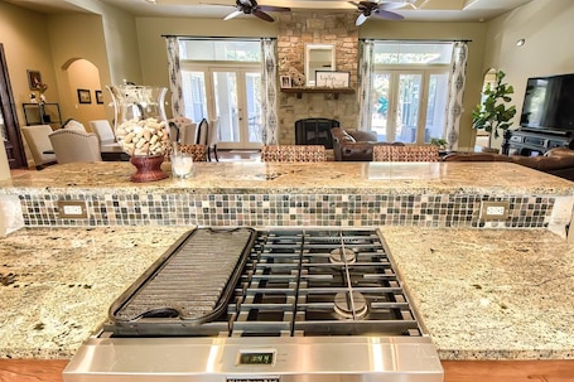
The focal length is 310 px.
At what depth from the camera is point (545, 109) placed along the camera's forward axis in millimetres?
3838

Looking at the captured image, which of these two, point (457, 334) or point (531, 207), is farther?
point (531, 207)

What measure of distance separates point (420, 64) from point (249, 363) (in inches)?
279

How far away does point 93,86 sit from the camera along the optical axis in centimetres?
637

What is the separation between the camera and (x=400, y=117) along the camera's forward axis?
665cm

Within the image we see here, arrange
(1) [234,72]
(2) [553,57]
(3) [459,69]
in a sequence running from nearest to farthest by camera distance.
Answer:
(2) [553,57]
(3) [459,69]
(1) [234,72]

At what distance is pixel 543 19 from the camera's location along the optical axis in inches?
160

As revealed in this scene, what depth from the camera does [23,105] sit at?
5.87 m

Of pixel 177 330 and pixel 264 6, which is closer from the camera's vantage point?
pixel 177 330

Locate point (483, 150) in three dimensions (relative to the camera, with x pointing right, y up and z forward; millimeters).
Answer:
(3156, 649, 4588)

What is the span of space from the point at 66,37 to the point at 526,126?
7919 millimetres

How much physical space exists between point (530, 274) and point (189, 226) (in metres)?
1.11

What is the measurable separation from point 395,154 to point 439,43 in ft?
15.6

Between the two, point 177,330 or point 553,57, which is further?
point 553,57

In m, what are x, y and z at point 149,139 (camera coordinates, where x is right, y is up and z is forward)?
(-0.49, 0.20, 1.23)

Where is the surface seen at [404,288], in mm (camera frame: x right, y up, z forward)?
(296, -238, 763)

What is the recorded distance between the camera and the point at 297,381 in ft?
1.94

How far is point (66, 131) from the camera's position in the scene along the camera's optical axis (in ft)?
13.2

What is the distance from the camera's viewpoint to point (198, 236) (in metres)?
1.13

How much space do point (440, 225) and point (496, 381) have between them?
0.56 meters

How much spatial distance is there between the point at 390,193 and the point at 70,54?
23.0 ft

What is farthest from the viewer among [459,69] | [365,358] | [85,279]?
[459,69]

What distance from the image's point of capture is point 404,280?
31.5 inches
